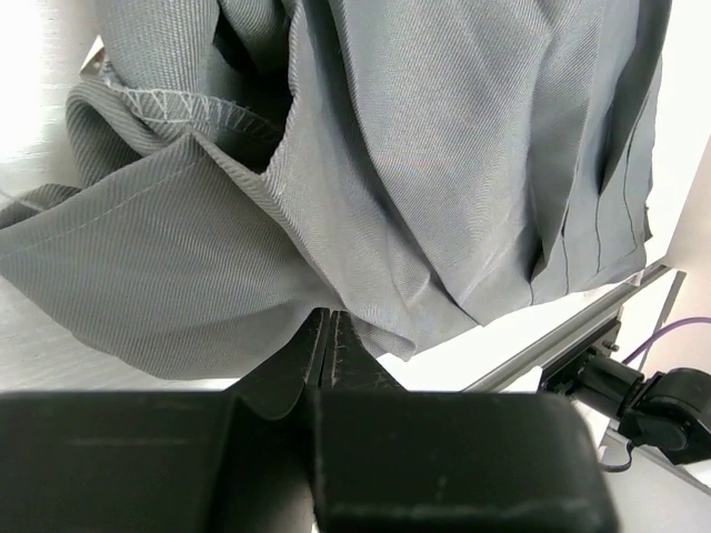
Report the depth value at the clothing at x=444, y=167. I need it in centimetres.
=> ~15.9 cm.
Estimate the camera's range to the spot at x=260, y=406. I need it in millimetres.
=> ~71 mm.
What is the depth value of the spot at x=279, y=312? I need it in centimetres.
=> ~15.4 cm.
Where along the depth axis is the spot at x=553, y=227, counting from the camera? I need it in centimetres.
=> ~24.6 cm.
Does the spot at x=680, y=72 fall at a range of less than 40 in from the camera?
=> Yes.
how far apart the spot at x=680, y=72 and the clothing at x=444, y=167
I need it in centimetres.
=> ~39.5 cm.
